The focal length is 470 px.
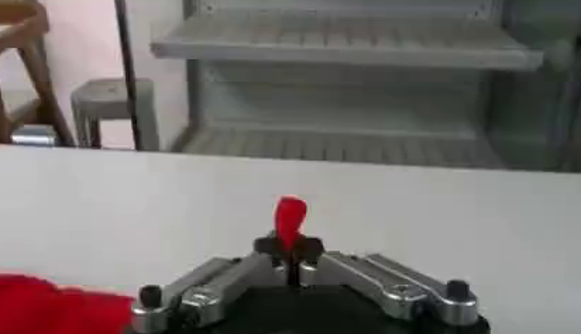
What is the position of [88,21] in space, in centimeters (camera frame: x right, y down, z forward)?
(-76.0, -54.4, 170.2)

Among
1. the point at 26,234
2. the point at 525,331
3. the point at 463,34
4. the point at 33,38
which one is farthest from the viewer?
the point at 33,38

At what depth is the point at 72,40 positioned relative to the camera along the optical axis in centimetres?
174.5

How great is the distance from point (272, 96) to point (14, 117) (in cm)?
78.0

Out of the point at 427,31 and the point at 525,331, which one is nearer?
the point at 525,331

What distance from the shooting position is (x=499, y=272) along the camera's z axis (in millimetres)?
301

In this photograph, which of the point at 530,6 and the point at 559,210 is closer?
the point at 559,210

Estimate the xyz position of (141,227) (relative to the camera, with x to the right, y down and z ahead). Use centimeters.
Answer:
(-10.9, 4.4, 34.1)

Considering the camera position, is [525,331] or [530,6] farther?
[530,6]

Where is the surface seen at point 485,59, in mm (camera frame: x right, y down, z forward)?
(431, -237, 1030)

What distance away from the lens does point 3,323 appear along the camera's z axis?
24.4cm

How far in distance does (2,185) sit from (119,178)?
98mm

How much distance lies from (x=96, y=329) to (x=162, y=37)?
1.019m

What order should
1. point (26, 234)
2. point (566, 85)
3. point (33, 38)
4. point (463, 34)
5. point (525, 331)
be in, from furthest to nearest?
point (33, 38) → point (463, 34) → point (566, 85) → point (26, 234) → point (525, 331)

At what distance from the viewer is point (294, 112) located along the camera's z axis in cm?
150.0

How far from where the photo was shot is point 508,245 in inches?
12.79

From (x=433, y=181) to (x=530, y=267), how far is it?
0.378 ft

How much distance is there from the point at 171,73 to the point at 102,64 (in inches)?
25.41

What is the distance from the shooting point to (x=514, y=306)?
276 millimetres

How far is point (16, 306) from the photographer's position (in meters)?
0.253

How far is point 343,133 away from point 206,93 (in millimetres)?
462

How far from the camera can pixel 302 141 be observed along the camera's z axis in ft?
4.826

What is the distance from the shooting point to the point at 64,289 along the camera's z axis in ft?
0.881
